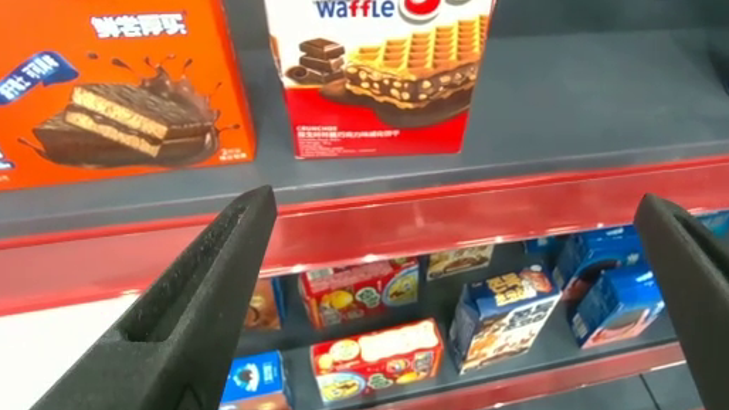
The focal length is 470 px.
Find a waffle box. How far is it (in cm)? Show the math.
Location: (379, 33)
Opposite edges: (277, 65), (480, 65)
Span in pixels = 480 - 277 = 203 px
Real span ~ 9.5 cm
Depth = focal length * real span / span in pixels = 470 * 9.5 / 203 = 22.0 cm
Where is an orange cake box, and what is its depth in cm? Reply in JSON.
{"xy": [104, 97], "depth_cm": 20.1}
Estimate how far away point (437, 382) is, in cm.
56.9
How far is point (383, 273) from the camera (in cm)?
56.3
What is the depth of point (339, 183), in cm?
24.8
